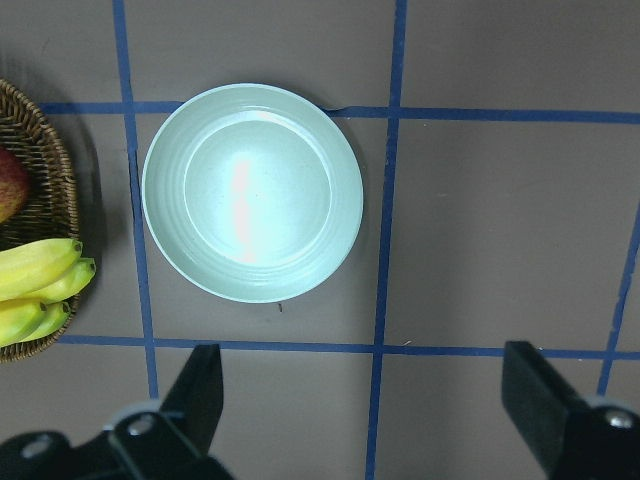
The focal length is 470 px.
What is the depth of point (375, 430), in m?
0.512
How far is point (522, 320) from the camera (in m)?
0.470
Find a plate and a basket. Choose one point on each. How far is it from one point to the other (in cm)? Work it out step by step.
Plate: pixel (252, 193), depth: about 43.3 cm
Basket: pixel (53, 170), depth: about 42.4 cm
Difference in the image plane: about 18.1 cm
Depth difference = 43.3 - 42.4 = 0.9 cm
Distance = sqrt(difference in the image plane^2 + depth difference^2) = sqrt(18.1^2 + 0.9^2) = 18.1 cm
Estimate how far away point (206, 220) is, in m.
0.439
